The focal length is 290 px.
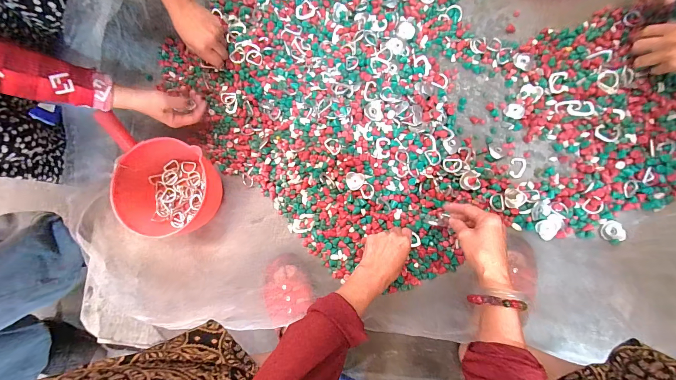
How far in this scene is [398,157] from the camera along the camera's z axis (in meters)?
0.534

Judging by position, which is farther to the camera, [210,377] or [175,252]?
[175,252]

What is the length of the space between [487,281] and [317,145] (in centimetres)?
36.6

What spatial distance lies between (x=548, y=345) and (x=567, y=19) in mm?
592

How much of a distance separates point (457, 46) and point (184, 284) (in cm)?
72.2

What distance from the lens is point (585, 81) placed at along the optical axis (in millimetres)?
524

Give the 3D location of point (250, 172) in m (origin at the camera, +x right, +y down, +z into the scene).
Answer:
(-0.182, -0.036, 0.602)

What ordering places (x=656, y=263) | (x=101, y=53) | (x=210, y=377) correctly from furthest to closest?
1. (x=101, y=53)
2. (x=656, y=263)
3. (x=210, y=377)

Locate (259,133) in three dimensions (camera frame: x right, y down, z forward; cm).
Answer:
(-16.4, -11.6, 59.9)

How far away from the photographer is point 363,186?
559 mm

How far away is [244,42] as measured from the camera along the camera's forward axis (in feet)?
2.021

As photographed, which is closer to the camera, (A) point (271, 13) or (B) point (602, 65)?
(B) point (602, 65)

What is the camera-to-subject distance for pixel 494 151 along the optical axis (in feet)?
1.815

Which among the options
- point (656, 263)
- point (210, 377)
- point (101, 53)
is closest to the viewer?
point (210, 377)

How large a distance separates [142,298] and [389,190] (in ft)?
1.878

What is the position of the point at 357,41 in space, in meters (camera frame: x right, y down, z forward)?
(0.038, -0.290, 0.566)

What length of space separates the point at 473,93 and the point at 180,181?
0.641 m

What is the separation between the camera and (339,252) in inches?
22.06

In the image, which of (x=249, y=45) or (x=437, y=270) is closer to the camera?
(x=437, y=270)

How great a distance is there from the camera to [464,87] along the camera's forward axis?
57.9 centimetres

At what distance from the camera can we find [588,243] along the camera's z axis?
1.644 ft

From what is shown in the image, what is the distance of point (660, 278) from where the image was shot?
1.540 ft

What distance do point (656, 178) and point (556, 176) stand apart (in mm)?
144
